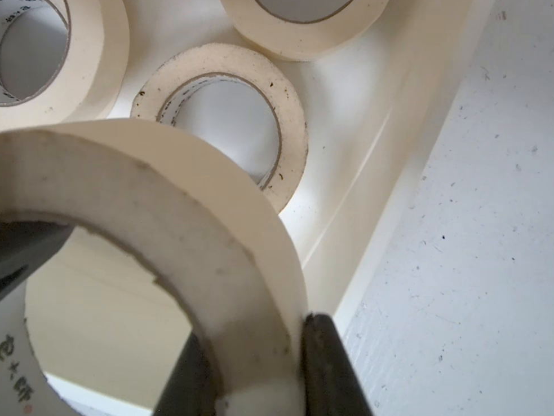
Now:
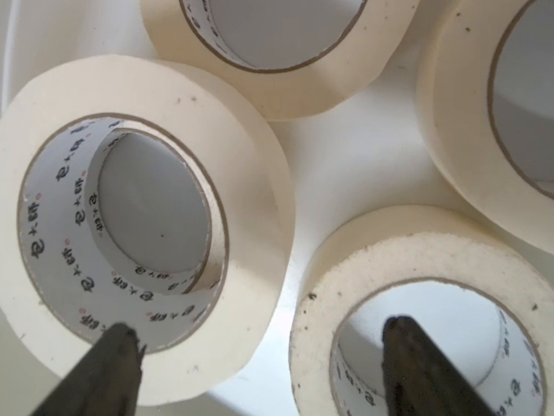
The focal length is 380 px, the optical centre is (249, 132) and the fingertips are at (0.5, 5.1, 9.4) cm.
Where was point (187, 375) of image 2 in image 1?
[45, 113]
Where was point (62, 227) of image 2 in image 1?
out of view
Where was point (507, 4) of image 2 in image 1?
out of view
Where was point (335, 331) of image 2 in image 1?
[157, 115]
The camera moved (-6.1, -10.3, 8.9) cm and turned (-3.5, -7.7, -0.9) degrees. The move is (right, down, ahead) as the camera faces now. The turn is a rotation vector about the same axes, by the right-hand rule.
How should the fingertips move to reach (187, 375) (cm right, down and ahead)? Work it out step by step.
Match in image 1: (45, 113)
Lens distortion: small
Corrected for the turn = (45, 113) rotated by (3.5, 7.7, 0.9) degrees = (106, 89)
Disparity in y = 89 − 375 = -286 px
Pixels from centre = 89 − 132 = -43 px
Depth = (focal length × move down − pixels from centre × move ahead) / disparity = (380 × (-10.3) − (-43) × 8.9) / (-286) = (-3914 − (-382.7)) / (-286) = -3531.3 / (-286) = 12.3 cm
Right of the camera ≈ -2.0 cm
Down from the camera ≈ 7.3 cm
Offset = (right, down, depth) − fingertips = (-2.0, 7.3, 12.3) − (0.5, 5.1, 9.4) = (-2.5, 2.2, 2.9) cm
Between the fingers? no
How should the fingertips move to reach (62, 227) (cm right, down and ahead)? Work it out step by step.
Match in image 1: out of view, so can't triangulate
Depth by eye ≈ 15.7 cm
Right of the camera ≈ -7.7 cm
Down from the camera ≈ 3.7 cm
Offset = (right, down, depth) − fingertips = (-7.7, 3.7, 15.7) − (0.5, 5.1, 9.4) = (-8.2, -1.4, 6.3) cm
Between the fingers? no
